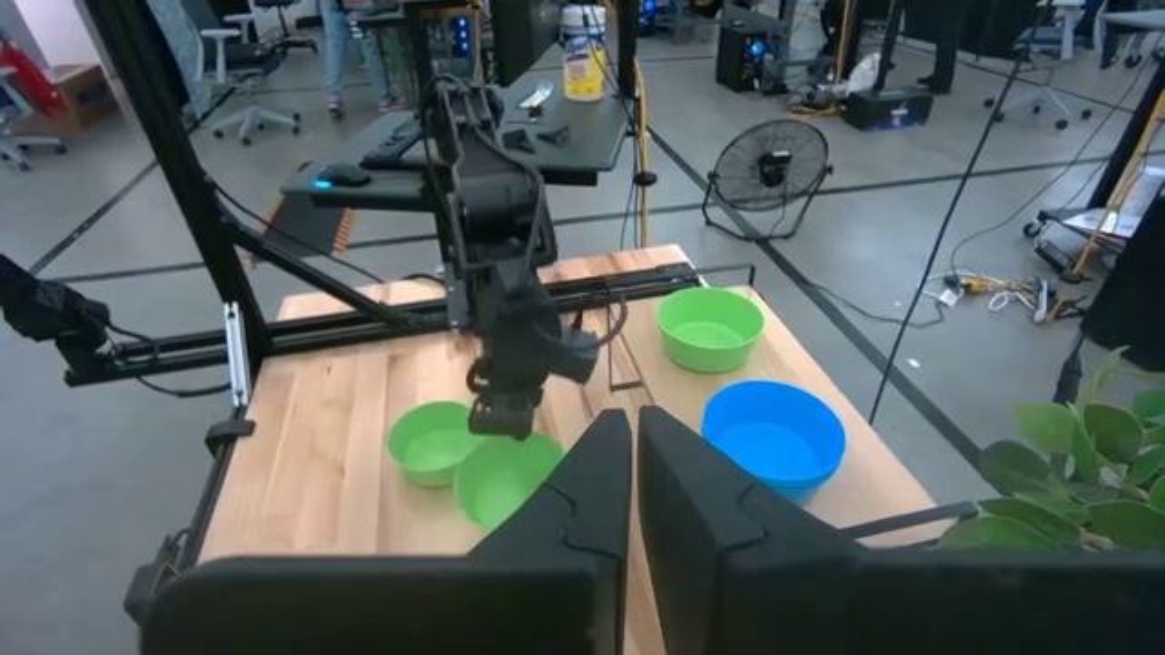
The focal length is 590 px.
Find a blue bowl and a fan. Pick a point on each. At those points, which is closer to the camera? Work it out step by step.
Blue bowl: pixel (774, 428), depth ≈ 55.6 cm
Fan: pixel (770, 171), depth ≈ 283.4 cm
Comparison: 55.6 < 283.4
Closer to the camera: blue bowl
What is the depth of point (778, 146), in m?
2.756
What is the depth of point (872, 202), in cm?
319.3
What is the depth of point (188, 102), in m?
4.516
